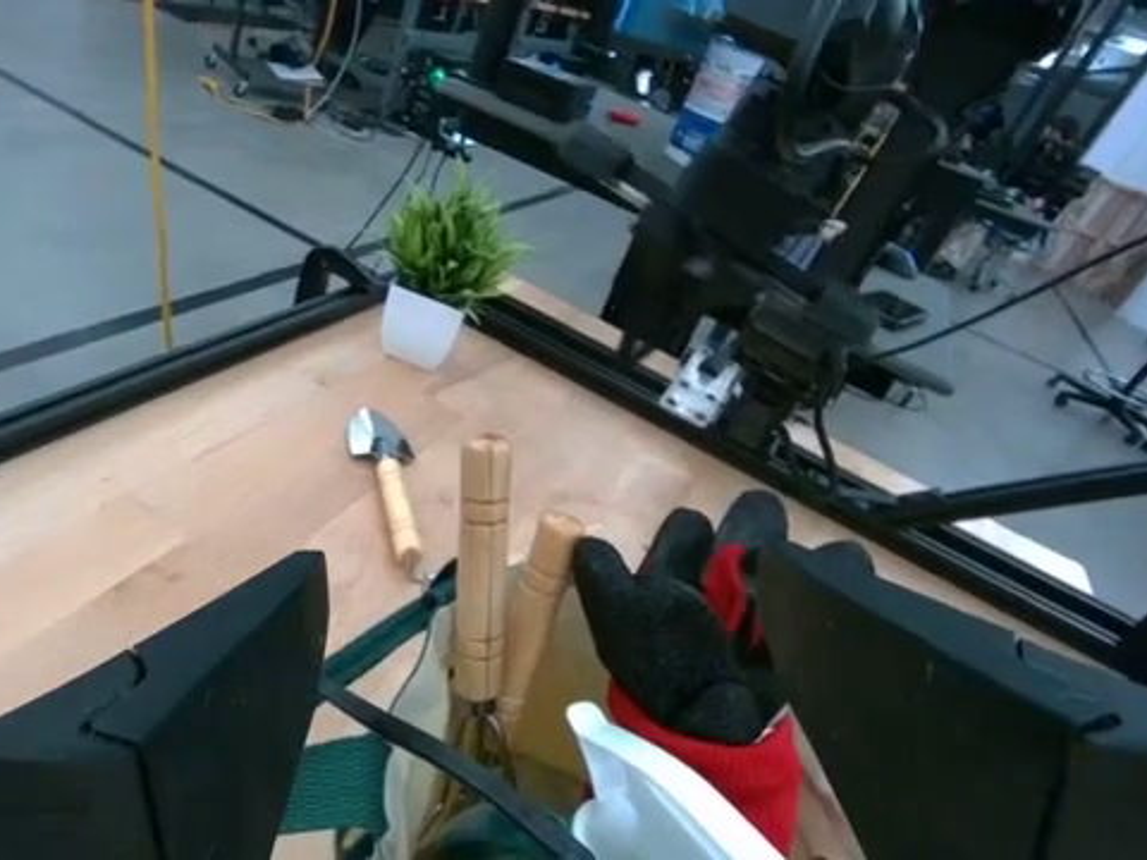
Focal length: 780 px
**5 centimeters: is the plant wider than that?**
yes

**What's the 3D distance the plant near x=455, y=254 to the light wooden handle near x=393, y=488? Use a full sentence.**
From the plant near x=455, y=254 to the light wooden handle near x=393, y=488 it is 21.1 centimeters.

